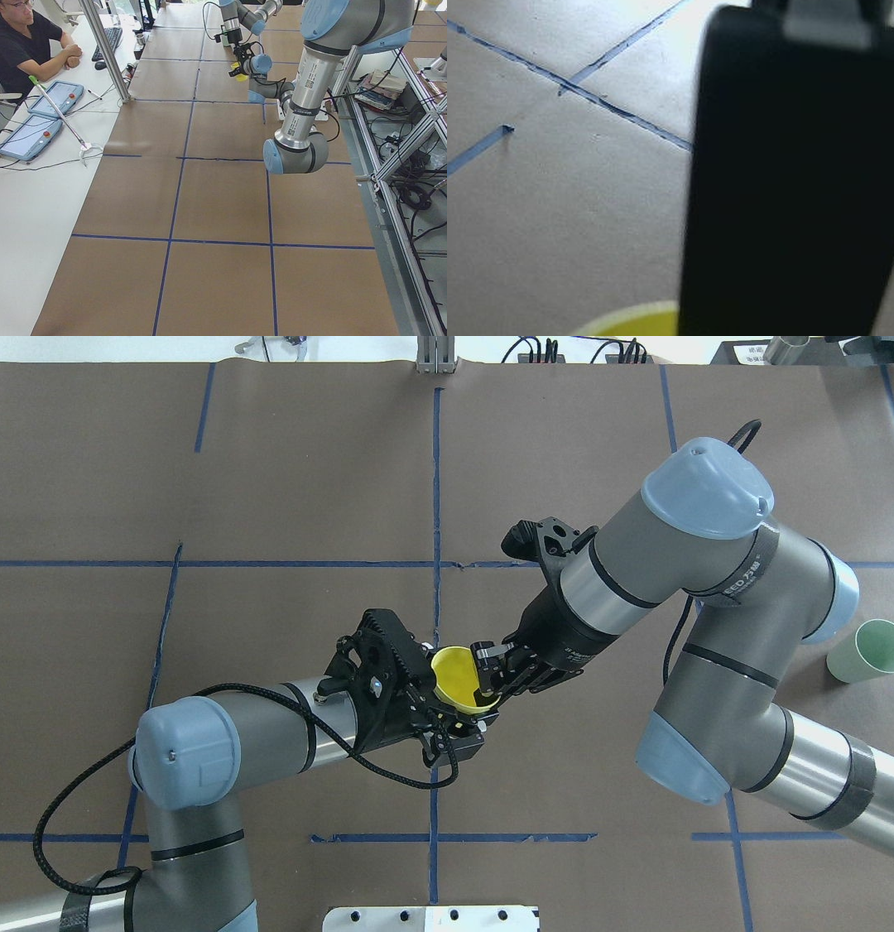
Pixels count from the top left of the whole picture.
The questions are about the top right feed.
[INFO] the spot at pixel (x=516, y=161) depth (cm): 48.3
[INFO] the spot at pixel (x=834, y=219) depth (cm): 10.6
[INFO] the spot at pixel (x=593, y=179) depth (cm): 48.7
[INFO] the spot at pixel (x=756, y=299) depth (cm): 11.9
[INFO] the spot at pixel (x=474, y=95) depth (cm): 53.6
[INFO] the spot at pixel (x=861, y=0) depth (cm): 11.2
